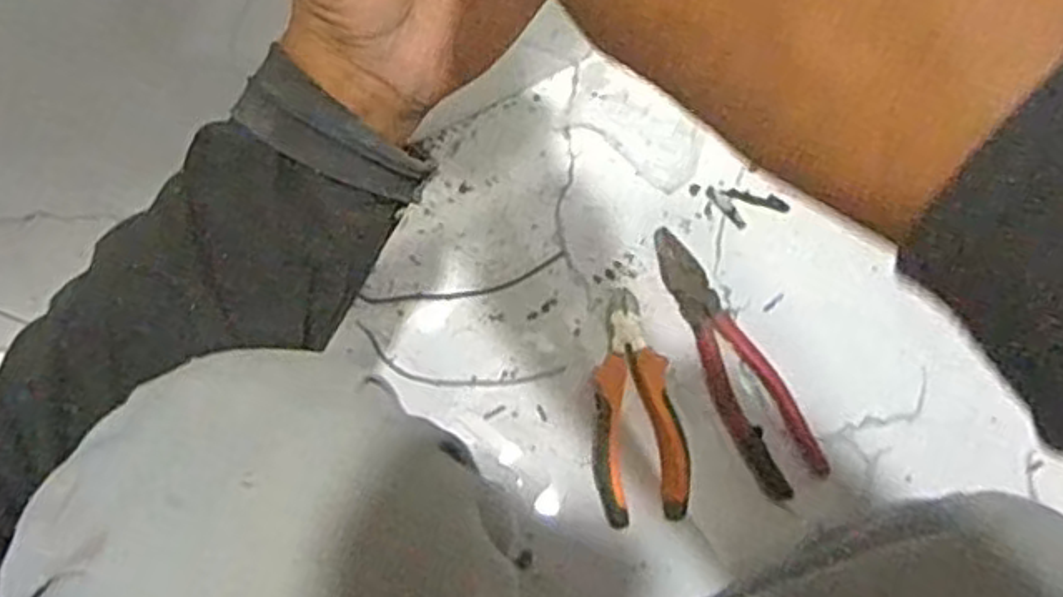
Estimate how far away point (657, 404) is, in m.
0.633
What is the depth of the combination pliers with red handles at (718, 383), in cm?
65.2
